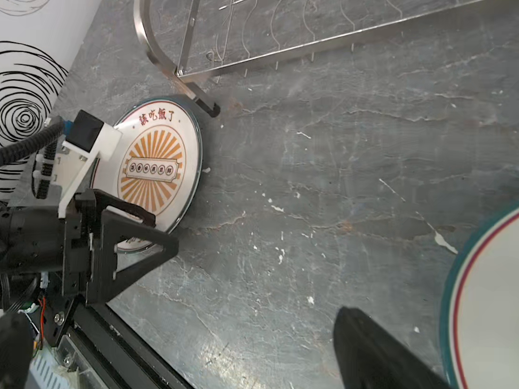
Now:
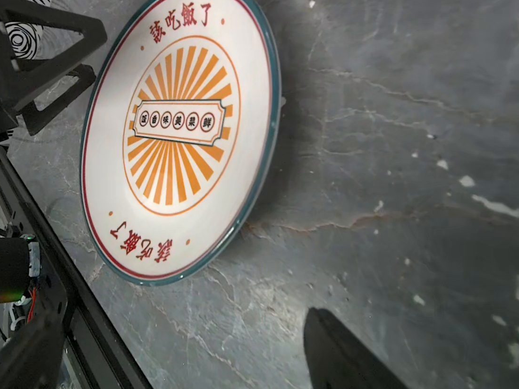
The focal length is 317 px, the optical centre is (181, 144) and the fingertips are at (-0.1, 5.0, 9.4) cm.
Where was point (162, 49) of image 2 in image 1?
[145, 129]
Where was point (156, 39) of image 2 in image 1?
[142, 123]
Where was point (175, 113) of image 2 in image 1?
[152, 165]
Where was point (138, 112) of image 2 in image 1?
[128, 163]
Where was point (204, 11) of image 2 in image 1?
[170, 114]
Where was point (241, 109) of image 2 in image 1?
[186, 165]
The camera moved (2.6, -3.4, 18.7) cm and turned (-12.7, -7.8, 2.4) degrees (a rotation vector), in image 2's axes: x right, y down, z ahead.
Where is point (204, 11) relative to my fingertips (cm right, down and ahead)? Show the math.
In image 1: (170, 114)
Lens distortion: small, but non-square pixels can throw off triangulation
Depth ≈ 21.8 cm
Right of the camera ≈ 1.6 cm
Down from the camera ≈ -8.6 cm
From the fingertips = (right, down, depth) − fingertips = (1.6, -8.6, 21.8) − (-0.1, 5.0, 9.4) = (1.7, -13.6, 12.4) cm
Between the fingers? no
